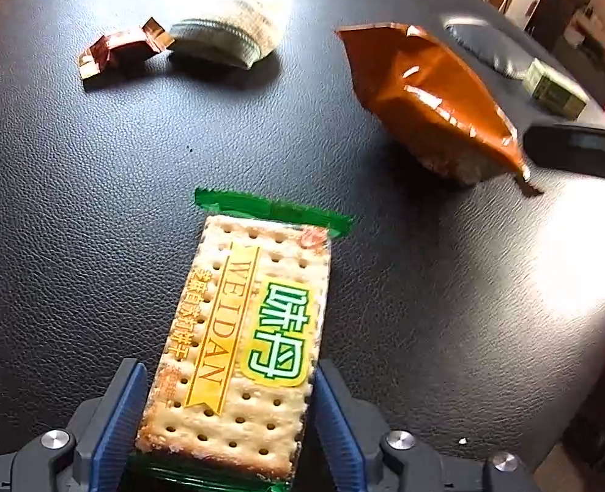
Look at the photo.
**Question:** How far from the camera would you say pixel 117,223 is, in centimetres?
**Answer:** ~14.5 cm

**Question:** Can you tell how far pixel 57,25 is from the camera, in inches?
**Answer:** ~8.4 in

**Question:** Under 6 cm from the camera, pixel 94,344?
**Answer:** no

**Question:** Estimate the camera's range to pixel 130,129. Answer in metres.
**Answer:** ~0.172 m

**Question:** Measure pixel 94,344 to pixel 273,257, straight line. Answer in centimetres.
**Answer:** ~7.3 cm

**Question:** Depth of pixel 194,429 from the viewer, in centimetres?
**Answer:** ~9.4 cm

